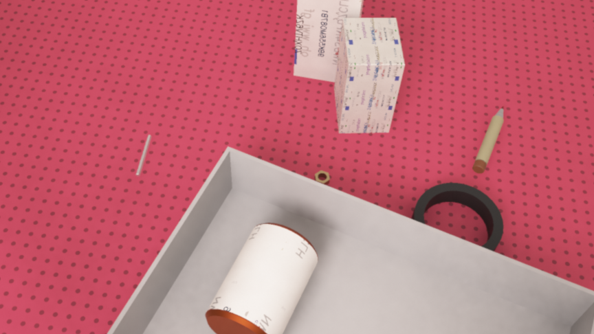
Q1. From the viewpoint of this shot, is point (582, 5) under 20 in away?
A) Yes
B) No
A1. B) No

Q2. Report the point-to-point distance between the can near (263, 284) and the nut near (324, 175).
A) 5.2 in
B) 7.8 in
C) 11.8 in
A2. B) 7.8 in

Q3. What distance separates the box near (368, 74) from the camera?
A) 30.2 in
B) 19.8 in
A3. A) 30.2 in

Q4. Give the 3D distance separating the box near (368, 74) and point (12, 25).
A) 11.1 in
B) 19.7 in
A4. B) 19.7 in

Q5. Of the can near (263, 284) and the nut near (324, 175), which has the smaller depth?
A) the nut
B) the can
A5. B) the can

